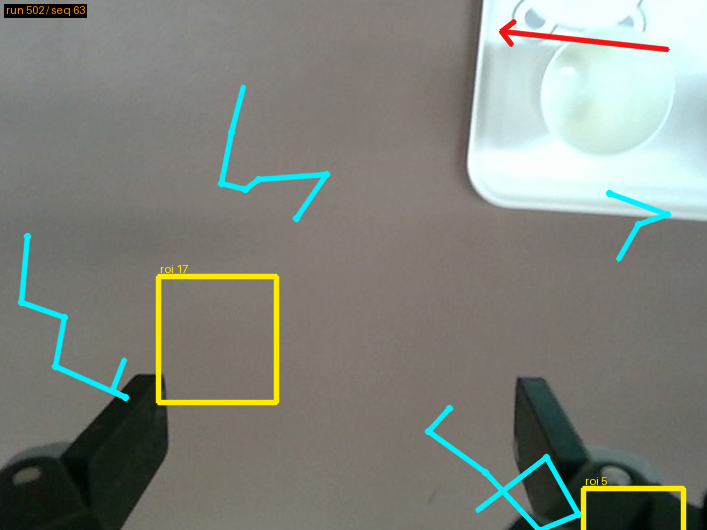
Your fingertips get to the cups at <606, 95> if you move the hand 168mm to the right, 102mm up and 253mm forward.
